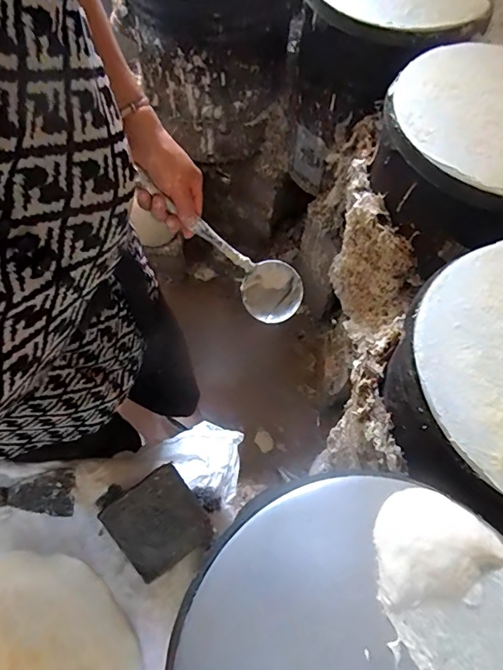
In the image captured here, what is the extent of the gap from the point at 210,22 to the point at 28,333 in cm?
101.7

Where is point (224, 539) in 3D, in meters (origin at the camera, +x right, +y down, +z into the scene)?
(-0.029, 0.213, 0.480)

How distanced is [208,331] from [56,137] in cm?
136.9

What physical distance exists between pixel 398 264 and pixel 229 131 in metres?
0.663

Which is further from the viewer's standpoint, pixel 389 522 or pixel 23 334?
pixel 389 522

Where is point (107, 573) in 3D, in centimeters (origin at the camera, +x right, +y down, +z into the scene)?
(-21.1, 35.0, 67.5)

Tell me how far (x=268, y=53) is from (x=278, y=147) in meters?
0.245

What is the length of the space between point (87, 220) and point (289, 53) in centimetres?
122.9

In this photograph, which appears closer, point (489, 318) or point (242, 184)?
point (489, 318)

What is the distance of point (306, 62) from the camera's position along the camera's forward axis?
112.0 cm

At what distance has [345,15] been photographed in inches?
36.89

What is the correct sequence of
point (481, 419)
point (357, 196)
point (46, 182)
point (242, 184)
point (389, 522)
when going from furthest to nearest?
point (242, 184) > point (357, 196) > point (481, 419) > point (389, 522) > point (46, 182)

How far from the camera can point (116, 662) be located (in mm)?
626

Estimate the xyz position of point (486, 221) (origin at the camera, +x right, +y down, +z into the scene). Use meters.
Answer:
(0.378, -0.182, 0.743)

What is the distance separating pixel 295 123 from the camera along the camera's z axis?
4.085 feet

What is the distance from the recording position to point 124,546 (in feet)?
2.210

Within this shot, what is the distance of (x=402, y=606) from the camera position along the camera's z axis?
0.432 metres

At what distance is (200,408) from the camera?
1.383 meters

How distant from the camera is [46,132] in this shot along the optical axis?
0.834 feet

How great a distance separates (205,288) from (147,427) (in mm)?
559

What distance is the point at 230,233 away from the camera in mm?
1756

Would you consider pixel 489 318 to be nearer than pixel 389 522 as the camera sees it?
No

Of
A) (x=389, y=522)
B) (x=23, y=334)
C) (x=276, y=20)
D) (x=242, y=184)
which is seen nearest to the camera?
(x=23, y=334)
